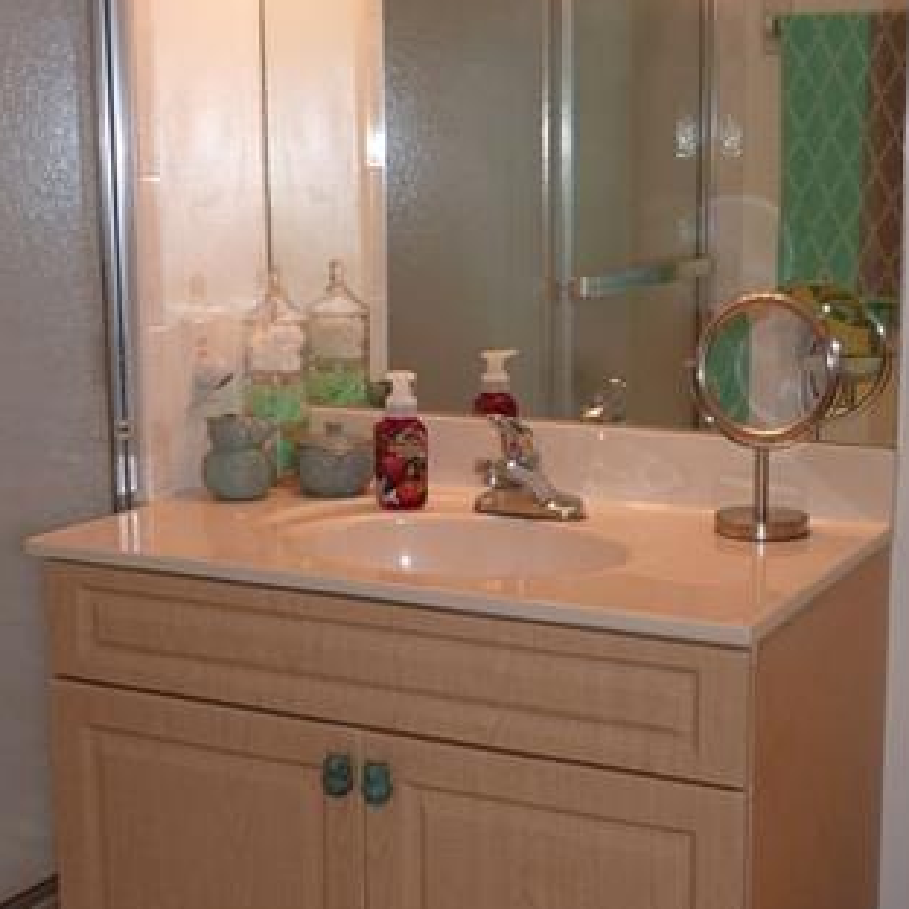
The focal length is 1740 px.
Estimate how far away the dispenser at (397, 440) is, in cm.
228.2
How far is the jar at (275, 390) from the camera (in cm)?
243.2
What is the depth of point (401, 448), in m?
2.247
